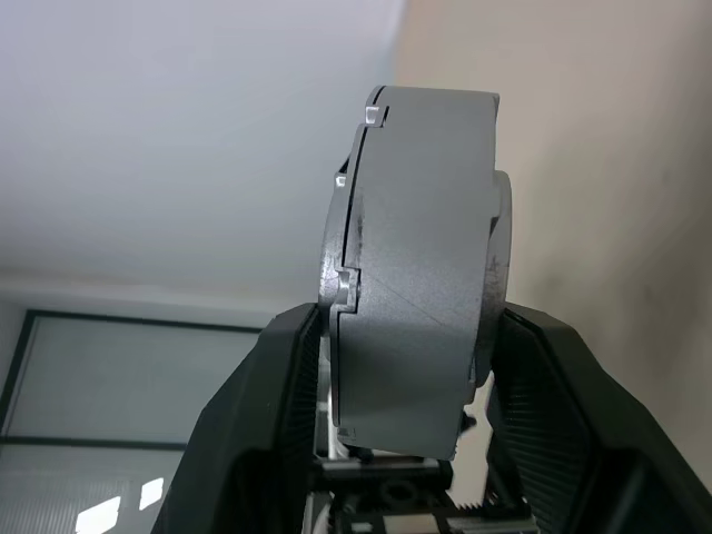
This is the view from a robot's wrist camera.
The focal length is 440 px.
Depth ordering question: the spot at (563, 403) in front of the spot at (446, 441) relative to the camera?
Yes
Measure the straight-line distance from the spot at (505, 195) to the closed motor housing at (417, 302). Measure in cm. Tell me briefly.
Roughly 3.0 centimeters in a straight line.
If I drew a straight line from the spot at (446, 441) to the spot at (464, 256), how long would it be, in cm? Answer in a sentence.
It's about 4.2 centimeters.
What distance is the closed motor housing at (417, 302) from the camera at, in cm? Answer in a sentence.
Its depth is about 8.5 centimeters.
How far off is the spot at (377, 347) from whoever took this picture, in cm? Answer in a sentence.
It's about 8.9 centimeters away.
